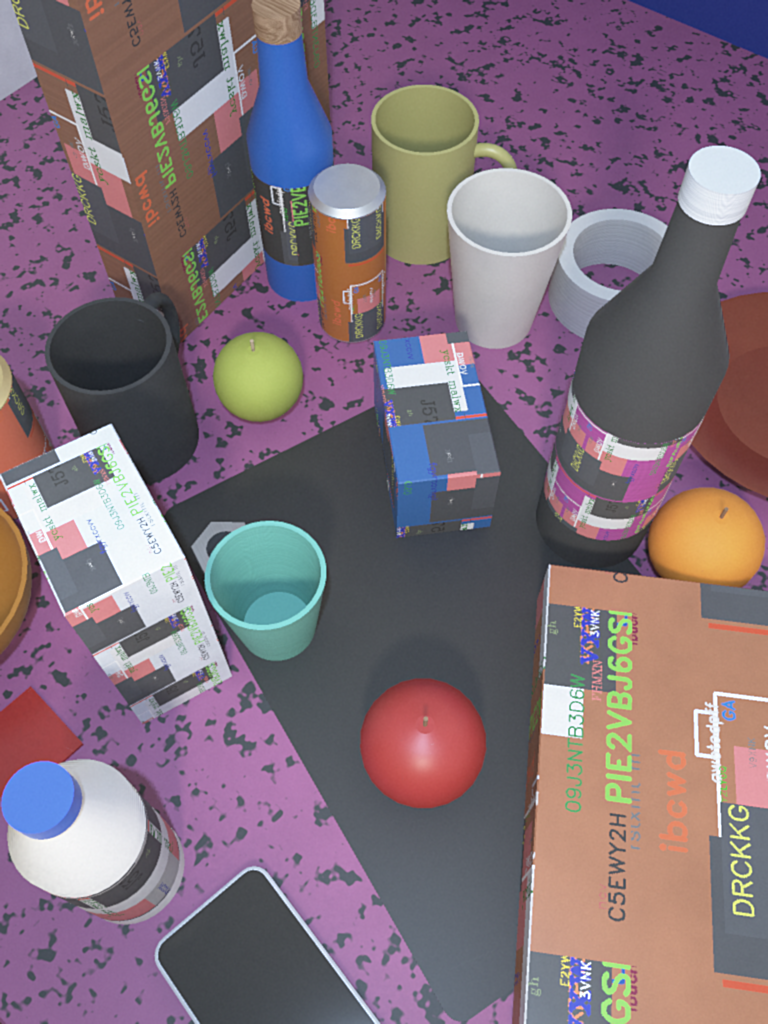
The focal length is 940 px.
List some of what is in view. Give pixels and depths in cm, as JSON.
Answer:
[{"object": "mug", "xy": [425, 173], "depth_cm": 70.4}, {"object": "can", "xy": [349, 250], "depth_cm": 65.3}]

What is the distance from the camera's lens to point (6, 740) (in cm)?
58.0

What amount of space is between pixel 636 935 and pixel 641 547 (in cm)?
26.2

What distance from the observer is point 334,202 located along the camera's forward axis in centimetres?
63.0

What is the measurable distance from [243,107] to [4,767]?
0.466 meters

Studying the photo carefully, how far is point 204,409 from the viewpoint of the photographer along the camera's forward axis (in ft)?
2.329

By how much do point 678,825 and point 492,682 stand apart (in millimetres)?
143

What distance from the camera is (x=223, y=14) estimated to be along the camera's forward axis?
596 mm

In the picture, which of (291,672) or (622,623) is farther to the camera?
(291,672)

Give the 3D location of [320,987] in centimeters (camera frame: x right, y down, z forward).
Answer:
(-3.4, 25.6, 50.7)

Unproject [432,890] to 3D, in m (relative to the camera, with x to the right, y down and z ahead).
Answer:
(0.028, 0.216, 0.538)

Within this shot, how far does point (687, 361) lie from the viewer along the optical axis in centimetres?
46.7

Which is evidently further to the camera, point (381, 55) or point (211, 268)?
point (381, 55)

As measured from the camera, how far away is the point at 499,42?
935mm

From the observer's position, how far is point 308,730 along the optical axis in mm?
585

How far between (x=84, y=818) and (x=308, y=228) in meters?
0.453

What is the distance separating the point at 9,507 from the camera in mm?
645

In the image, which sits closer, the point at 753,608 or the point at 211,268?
the point at 753,608
